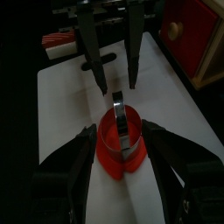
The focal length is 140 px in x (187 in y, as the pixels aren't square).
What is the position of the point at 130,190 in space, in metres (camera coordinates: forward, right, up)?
(0.186, 0.026, -0.080)

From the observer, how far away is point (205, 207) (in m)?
0.064

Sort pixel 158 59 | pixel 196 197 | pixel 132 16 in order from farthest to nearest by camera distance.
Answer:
pixel 158 59
pixel 132 16
pixel 196 197

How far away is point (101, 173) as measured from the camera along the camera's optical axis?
7.77 inches

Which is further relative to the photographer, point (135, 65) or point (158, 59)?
point (158, 59)

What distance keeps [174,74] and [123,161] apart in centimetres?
17.5

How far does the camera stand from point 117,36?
0.340 metres

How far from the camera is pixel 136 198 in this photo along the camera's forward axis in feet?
0.594

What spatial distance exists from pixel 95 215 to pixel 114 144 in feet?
0.247

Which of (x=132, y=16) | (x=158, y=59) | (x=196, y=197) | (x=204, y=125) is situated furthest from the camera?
(x=158, y=59)

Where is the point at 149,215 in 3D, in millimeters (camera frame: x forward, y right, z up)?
(171, 47, -98)

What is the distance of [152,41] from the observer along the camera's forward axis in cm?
32.3

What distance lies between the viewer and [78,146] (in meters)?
0.096

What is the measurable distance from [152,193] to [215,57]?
17.4cm

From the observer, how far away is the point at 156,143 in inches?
4.39

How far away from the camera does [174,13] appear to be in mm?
235

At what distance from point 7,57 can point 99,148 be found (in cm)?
29.9

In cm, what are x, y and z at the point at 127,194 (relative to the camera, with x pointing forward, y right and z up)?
(18.4, 2.1, -8.4)

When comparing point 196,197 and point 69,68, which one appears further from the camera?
point 69,68

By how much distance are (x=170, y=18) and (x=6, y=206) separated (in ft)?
1.122

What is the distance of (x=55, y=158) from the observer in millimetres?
82

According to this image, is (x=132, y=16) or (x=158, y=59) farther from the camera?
(x=158, y=59)

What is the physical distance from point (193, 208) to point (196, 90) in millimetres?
225
